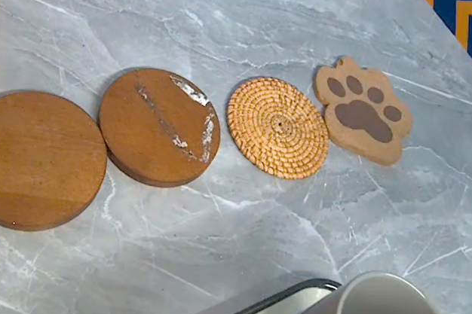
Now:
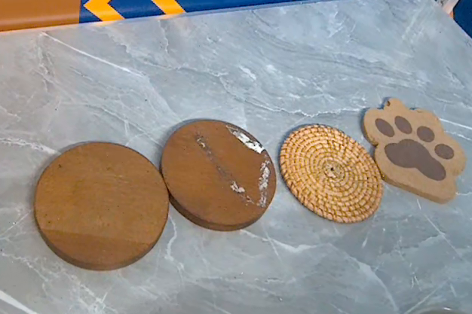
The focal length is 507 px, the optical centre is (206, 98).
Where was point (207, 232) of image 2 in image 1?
[147, 189]
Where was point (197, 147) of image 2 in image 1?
[139, 98]
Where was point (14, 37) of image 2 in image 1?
out of view
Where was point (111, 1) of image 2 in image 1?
out of view
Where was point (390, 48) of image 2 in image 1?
out of view
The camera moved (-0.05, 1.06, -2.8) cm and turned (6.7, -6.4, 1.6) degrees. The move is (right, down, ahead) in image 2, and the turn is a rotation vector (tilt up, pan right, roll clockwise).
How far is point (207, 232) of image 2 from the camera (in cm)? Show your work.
Match in image 1: (147, 189)
Lens distortion: small, but non-square pixels can throw off triangulation
Depth by eye ≈ 43.7 cm
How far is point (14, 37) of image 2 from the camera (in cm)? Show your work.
Match in image 1: out of view, so can't triangulate
Depth by eye ≈ 53.0 cm
